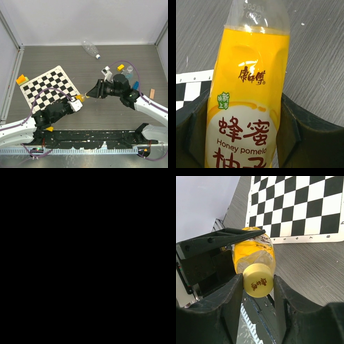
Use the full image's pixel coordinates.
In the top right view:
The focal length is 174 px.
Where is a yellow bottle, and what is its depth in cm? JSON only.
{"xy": [248, 95], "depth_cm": 8.8}
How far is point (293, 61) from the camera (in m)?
0.259
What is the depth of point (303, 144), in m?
0.069
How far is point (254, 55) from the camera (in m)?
0.086
